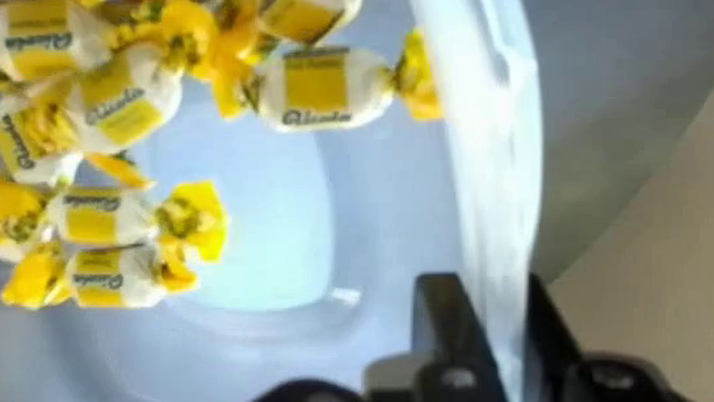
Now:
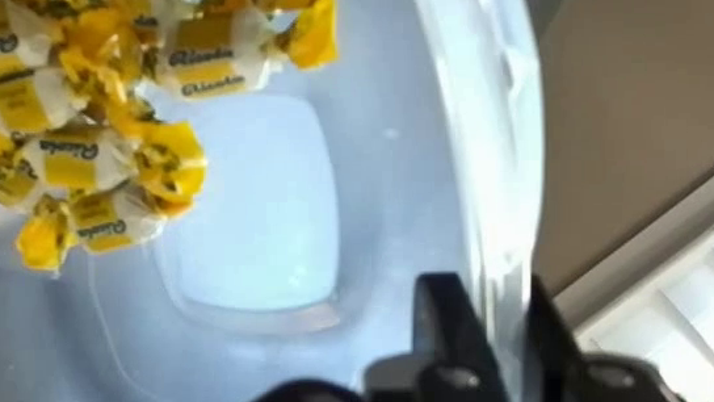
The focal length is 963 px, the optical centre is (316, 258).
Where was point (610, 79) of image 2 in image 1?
out of view
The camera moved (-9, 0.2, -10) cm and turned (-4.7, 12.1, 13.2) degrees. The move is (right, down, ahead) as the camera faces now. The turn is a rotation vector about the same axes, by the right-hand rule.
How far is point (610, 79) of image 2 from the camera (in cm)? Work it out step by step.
Same point in image 1: out of view, so can't triangulate
Estimated depth: about 91.8 cm
